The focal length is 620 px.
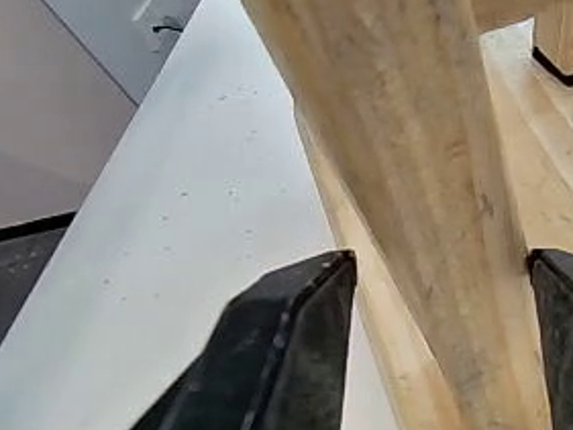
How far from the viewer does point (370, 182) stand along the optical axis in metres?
0.082

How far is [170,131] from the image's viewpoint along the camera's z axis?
1.379 feet

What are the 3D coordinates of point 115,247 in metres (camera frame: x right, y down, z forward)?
(-0.085, 0.017, 0.345)

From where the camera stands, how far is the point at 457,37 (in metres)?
0.070

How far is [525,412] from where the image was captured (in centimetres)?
12.7

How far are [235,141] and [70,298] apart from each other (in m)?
0.121

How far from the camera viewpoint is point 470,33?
7.0cm

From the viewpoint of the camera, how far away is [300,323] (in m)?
0.074

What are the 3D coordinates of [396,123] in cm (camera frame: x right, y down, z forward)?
(1.3, -1.1, 7.5)

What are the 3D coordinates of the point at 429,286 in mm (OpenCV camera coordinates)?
(22, 11, 96)

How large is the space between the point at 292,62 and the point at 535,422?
0.102 meters

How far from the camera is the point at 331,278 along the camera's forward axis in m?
0.087

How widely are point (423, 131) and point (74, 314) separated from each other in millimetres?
271

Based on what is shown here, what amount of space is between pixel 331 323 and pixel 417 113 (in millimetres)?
30

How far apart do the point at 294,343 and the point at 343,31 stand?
3.5 centimetres

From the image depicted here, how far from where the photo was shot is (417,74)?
0.235 feet

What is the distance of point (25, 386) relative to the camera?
29.3 cm
